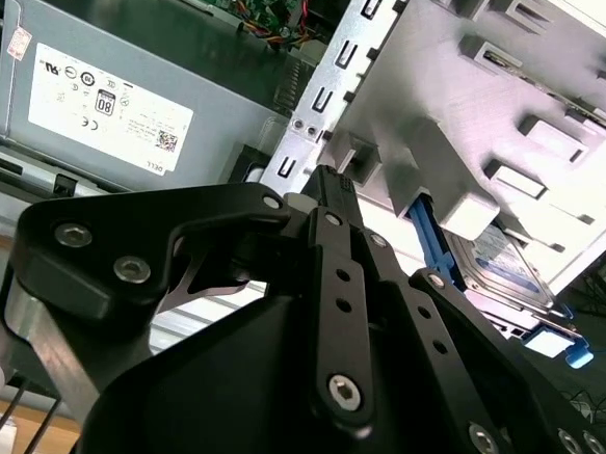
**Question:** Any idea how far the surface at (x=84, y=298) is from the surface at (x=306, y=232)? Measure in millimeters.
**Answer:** 62 mm

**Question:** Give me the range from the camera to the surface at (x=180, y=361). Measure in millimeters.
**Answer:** 65 mm

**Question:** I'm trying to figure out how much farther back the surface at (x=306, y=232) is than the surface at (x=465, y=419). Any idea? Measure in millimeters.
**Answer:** 49 mm

